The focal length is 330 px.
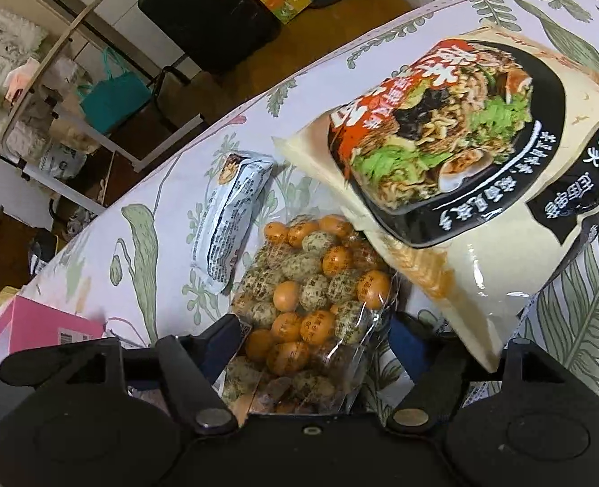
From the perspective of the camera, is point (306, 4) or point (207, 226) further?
point (306, 4)

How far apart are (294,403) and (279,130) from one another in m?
0.212

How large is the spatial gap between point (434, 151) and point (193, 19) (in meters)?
1.340

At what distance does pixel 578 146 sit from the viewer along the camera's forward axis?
0.304ft

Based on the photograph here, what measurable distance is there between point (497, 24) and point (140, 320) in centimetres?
38.9

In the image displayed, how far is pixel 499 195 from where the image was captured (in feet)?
0.325

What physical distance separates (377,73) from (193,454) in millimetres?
263

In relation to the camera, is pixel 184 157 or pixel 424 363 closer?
pixel 424 363

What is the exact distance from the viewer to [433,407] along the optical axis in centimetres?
6.0

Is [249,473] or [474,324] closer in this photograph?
[249,473]

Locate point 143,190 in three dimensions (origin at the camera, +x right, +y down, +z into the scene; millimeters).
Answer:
(-188, -64, 369)

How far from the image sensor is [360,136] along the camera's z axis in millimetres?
141

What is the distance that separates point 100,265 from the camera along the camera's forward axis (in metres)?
0.354

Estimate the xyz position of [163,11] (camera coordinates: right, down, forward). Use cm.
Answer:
(-52.8, -88.7, 97.8)

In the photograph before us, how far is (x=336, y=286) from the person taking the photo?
13.8cm

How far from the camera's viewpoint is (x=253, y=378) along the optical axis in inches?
5.19

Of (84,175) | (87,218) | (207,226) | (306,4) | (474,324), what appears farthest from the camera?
(84,175)

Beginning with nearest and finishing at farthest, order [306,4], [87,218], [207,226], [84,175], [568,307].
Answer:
[568,307], [207,226], [306,4], [87,218], [84,175]

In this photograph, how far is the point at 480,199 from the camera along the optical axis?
4.00 inches

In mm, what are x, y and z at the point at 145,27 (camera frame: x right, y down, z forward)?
(-693, -962, 1153)

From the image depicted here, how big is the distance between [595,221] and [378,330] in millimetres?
102

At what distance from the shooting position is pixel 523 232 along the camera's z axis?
92mm

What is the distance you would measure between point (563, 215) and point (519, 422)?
78mm
